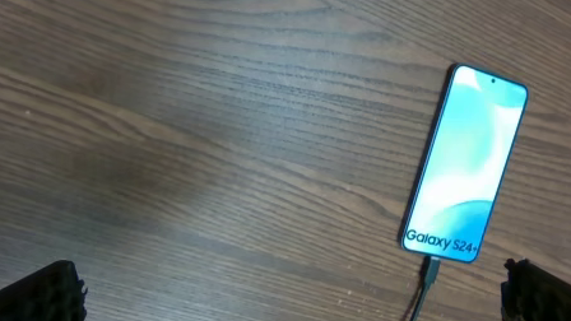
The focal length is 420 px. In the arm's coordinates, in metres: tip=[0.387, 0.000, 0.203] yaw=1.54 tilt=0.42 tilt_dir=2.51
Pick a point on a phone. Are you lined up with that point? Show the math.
Phone: pixel (482, 106)
Where the gripper would land: (207, 154)
Offset right in the image ≈ 0.220 m
Offset up in the image ≈ 0.036 m
Image right, in the arm's axes = (cos(yaw), sin(yaw)) = (cos(1.54), sin(1.54)) = (0.031, 1.000)
Image up, in the arm's axes = (-sin(yaw), cos(yaw)) = (-1.000, 0.031)
Move = offset right × image right + offset up × image up = 0.220 × (0.031, 1.000) + 0.036 × (-1.000, 0.031) = (-0.029, 0.221) m
Target = tip + move = (0.387, 0.000) + (-0.029, 0.221) = (0.358, 0.221) m
Length of the move = √((-0.029)² + 0.221²) = 0.223 m
Lined up (within 0.02 m)? 0.223 ≥ 0.02, so no
